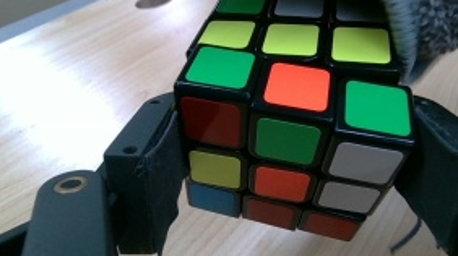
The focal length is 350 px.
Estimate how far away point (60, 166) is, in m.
0.236
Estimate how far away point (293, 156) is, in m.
0.089
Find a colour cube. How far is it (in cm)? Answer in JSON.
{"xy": [293, 101], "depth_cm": 8.3}
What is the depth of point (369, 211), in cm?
9.5
